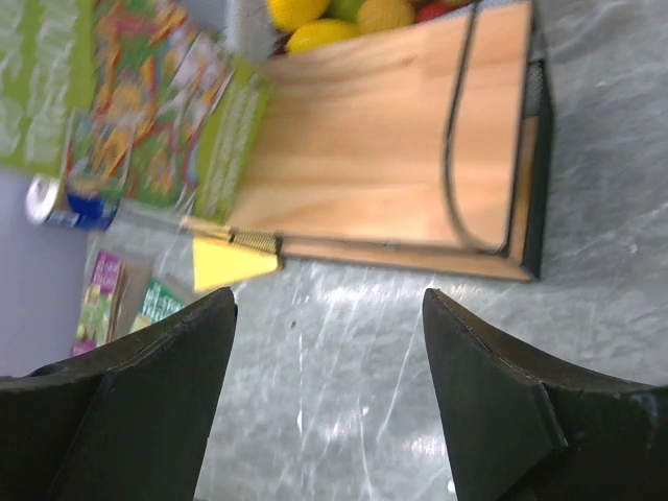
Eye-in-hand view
**Question:** Farther one, point [342, 169] or point [27, 198]?
**Answer:** Between point [342, 169] and point [27, 198], the greater distance from the camera belongs to point [27, 198].

**Question:** Is point [314, 27] in excess of 30 in from the lens?
**Answer:** No.

**Question:** Tell me the distance from the camera to point [401, 330].
**Answer:** Point [401, 330] appears at a camera distance of 16.8 in.

**Question:** Could you check which is nearer to the camera, point [72, 102] or point [71, 405]?
**Answer:** Between point [71, 405] and point [72, 102], the nearer to the camera turns out to be point [71, 405].

**Question:** Depth reading at point [467, 108]?
**Answer:** The z-distance from the camera to point [467, 108] is 9.9 in.

**Question:** Estimate the true distance between point [71, 405] and point [342, 169].
**Answer:** The real-world distance between point [71, 405] and point [342, 169] is approximately 9.8 in.

